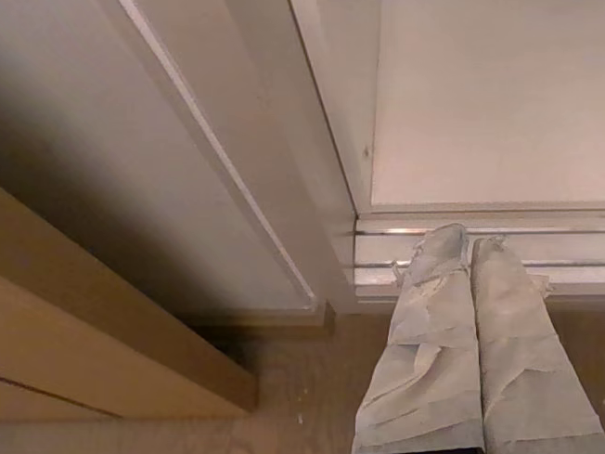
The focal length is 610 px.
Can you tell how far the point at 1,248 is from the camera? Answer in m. Approximately 0.337 metres.
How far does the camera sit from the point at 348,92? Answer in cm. The camera is 59.4 centimetres from the point at 348,92.
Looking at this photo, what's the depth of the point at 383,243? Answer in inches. Approximately 27.8 inches.
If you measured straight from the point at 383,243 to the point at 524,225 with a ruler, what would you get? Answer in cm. My estimate is 16.6 centimetres.
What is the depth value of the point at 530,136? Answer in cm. About 71.7 centimetres from the camera.
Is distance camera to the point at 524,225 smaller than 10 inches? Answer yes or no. No
